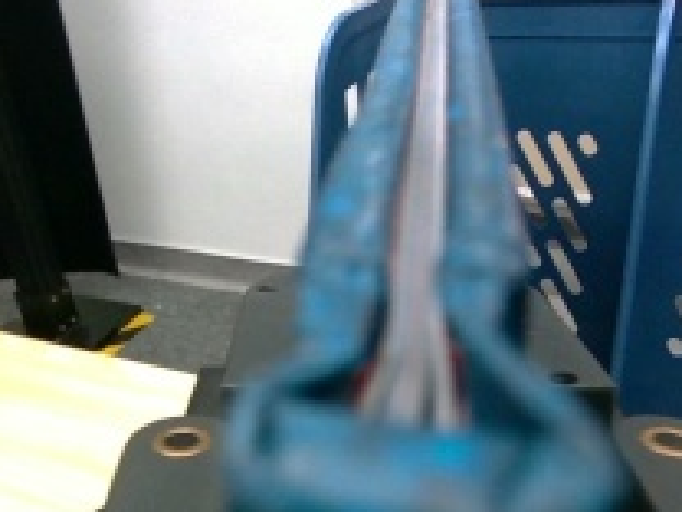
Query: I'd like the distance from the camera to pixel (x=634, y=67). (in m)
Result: 0.24 meters
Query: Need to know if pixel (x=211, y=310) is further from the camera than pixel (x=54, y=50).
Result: yes
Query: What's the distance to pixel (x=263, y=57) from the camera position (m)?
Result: 1.49 meters
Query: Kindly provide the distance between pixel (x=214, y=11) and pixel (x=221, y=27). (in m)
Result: 0.03 meters
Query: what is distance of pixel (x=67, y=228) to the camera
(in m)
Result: 1.58 meters
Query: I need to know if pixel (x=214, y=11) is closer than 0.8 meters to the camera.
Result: no
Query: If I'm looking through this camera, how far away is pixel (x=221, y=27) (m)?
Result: 1.50 meters
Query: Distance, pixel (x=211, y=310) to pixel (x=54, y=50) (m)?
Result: 0.66 meters
